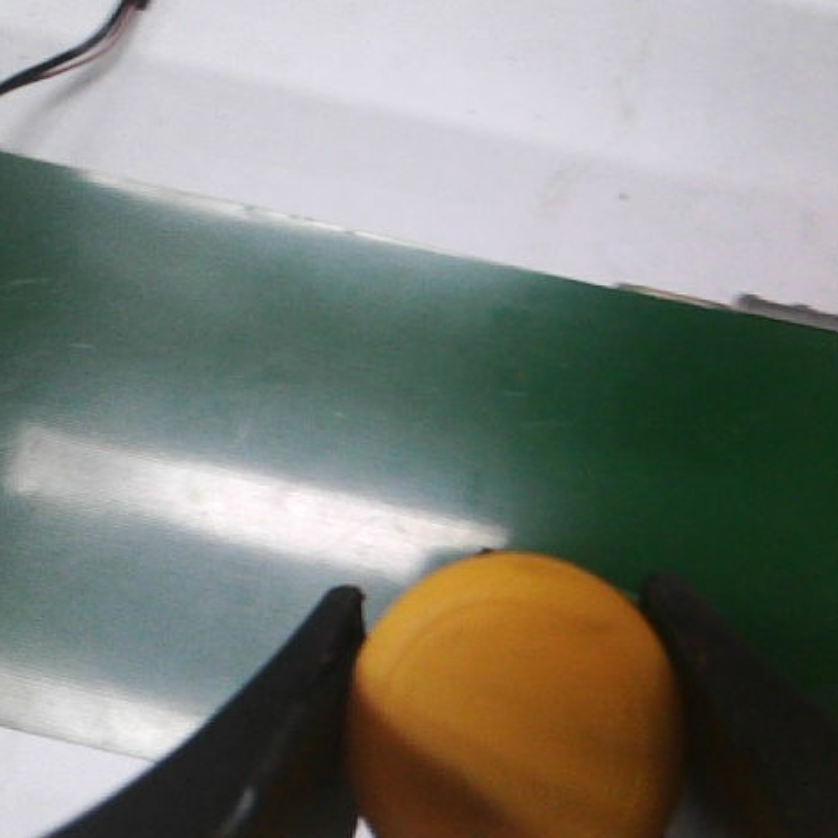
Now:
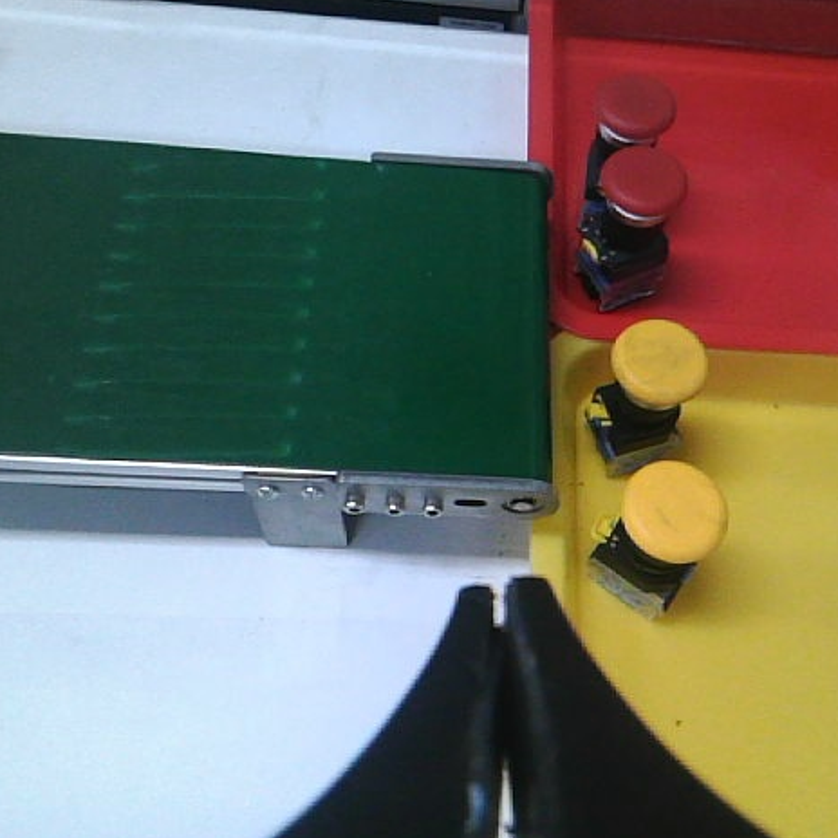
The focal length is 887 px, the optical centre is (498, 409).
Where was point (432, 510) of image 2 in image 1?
out of view
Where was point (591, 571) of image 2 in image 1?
out of view
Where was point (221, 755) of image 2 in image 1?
out of view
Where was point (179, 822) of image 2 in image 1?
out of view
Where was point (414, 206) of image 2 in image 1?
[798, 408]
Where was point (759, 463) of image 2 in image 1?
out of view
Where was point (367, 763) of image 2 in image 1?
on the gripper
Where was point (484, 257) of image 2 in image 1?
out of view
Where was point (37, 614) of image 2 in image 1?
hidden
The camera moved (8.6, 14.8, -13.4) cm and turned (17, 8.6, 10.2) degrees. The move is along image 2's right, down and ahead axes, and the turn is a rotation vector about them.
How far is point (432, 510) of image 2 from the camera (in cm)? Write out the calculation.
Match in image 1: out of view, so can't triangulate
Depth by eye ≈ 32.6 cm
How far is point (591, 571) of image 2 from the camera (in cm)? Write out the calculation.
Match in image 1: out of view, so can't triangulate
Depth by eye ≈ 37.1 cm
